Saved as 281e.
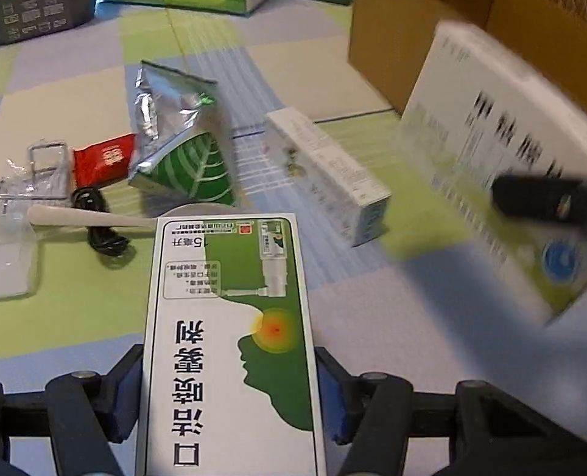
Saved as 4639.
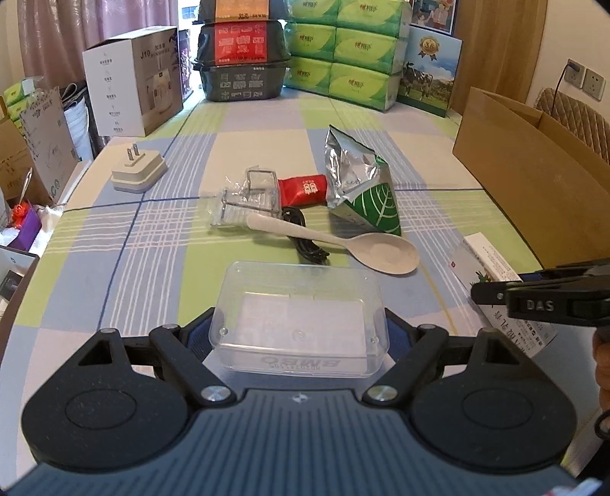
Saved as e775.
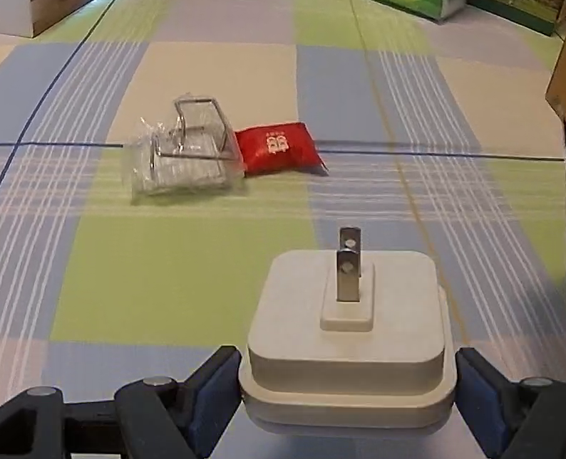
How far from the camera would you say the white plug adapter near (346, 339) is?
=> 12.9 cm or so.
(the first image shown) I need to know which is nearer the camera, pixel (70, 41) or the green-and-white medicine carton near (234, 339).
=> The green-and-white medicine carton near (234, 339) is closer to the camera.
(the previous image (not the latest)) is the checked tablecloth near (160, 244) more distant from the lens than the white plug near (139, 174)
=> no
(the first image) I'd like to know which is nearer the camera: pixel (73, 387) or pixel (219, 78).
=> Looks like pixel (73, 387).
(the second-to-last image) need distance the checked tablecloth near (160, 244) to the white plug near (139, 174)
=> Just about 11.1 cm.
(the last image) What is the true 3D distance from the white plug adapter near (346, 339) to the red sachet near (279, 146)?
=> About 24.8 cm.
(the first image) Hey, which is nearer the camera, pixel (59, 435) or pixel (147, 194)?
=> Pixel (59, 435) is closer.
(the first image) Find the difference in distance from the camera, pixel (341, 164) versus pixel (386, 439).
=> Pixel (341, 164) sits 24.2 cm further back.
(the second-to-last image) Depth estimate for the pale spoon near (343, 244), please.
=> 25.4 cm or so.
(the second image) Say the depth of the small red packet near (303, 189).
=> Estimated at 30.2 cm.
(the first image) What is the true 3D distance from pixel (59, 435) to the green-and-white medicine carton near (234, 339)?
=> 7.3 cm
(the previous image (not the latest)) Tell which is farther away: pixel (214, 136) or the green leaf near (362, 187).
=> Pixel (214, 136) is farther.
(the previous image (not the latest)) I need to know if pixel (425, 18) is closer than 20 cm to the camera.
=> no
